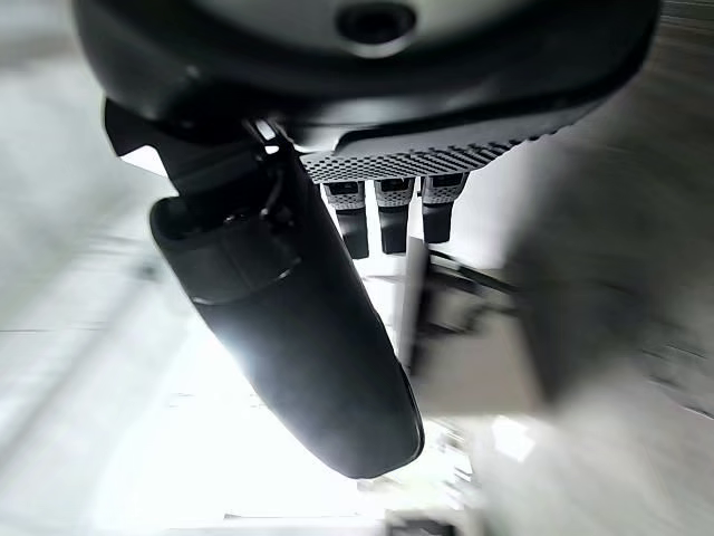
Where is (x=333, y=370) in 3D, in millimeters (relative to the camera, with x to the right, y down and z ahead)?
(-6, 22, 82)

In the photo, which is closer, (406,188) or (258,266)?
(258,266)

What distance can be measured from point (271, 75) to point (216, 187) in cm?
2.4

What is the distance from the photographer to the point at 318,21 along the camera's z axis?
0.050 m

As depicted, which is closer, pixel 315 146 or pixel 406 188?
pixel 315 146

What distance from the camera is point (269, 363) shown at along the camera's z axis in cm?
8.0

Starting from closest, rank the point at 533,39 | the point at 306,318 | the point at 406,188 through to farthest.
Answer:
the point at 533,39
the point at 306,318
the point at 406,188

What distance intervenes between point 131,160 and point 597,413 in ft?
4.163

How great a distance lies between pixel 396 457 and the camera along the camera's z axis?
97 mm

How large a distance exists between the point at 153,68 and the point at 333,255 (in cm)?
4.4

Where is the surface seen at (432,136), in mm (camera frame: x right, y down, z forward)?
(16, -30, 70)

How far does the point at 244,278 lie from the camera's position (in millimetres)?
68

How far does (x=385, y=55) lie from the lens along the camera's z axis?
0.178 ft

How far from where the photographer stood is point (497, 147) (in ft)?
0.265

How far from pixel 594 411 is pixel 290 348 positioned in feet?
4.050

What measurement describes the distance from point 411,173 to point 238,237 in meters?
0.061

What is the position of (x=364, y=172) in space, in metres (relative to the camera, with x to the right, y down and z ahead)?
(0.002, -0.032, 0.099)

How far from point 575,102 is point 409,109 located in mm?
31

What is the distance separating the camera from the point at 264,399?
0.274 feet

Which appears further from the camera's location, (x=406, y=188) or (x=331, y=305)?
(x=406, y=188)

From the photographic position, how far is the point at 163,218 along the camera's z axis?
0.220 feet

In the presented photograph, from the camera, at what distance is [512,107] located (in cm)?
6.3

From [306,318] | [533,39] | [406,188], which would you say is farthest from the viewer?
[406,188]
